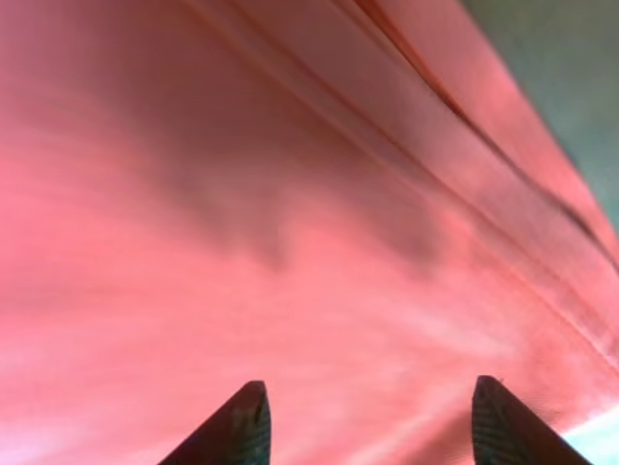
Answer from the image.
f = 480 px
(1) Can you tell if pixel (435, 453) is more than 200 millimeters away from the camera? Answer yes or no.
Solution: no
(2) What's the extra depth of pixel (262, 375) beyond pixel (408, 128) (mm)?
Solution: approximately 39 millimeters
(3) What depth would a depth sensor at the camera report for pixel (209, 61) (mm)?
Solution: approximately 101 millimeters
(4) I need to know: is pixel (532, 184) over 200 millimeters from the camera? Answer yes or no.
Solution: no
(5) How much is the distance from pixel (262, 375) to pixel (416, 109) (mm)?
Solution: approximately 88 millimeters
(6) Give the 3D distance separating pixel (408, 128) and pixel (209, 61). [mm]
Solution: approximately 43 millimeters
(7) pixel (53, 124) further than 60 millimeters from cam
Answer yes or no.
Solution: yes
